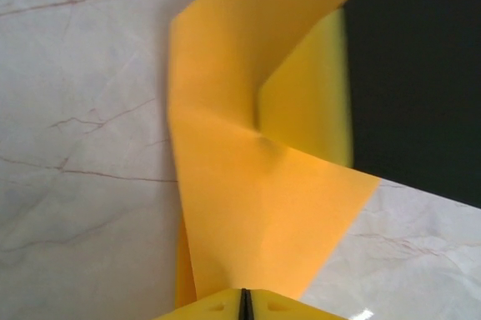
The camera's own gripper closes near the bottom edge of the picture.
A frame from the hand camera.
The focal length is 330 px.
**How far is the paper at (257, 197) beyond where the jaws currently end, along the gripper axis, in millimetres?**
28 millimetres.

